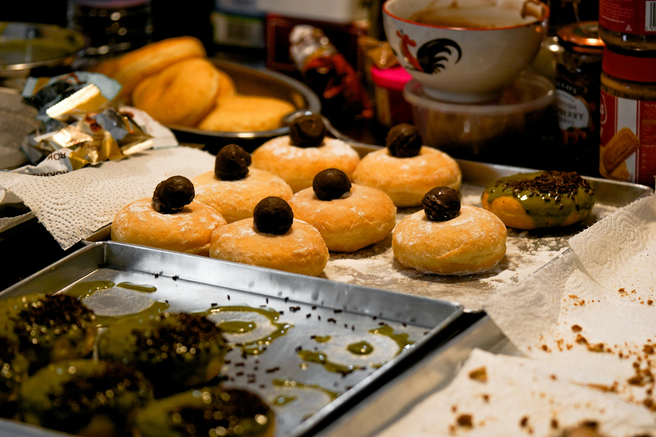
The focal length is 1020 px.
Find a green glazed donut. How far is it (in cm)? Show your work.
Pixel: (167, 349)
Opposite edges: (98, 338), (223, 355)
Span in pixels = √((223 − 98)² + (355 − 338)²) = 126 px
Physical span ≈ 8.2 cm
Depth = focal length × physical span / span in pixels = 1020 × 8.2 / 126 = 66.4 cm
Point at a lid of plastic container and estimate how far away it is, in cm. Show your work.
Pixel: (506, 105)
Opposite edges: (407, 101), (554, 95)
Span in pixels = √((554 − 407)² + (101 − 95)²) = 147 px
Physical span ≈ 13.9 cm
Depth = focal length × physical span / span in pixels = 1020 × 13.9 / 147 = 96.4 cm
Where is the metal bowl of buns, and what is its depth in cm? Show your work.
Pixel: (252, 87)
Opposite edges: (180, 141), (300, 82)
Span in pixels = √((300 − 180)² + (141 − 82)²) = 134 px
Physical span ≈ 14.4 cm
Depth = focal length × physical span / span in pixels = 1020 × 14.4 / 134 = 109.6 cm
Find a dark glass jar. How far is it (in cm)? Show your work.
Pixel: (579, 94)
Opposite edges: (578, 23), (582, 173)
Span in pixels = √((582 − 578)² + (173 − 23)²) = 150 px
Physical span ≈ 13.5 cm
Depth = focal length × physical span / span in pixels = 1020 × 13.5 / 150 = 91.8 cm
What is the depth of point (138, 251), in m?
0.774
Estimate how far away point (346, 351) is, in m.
0.694
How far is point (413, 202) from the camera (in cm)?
88.8
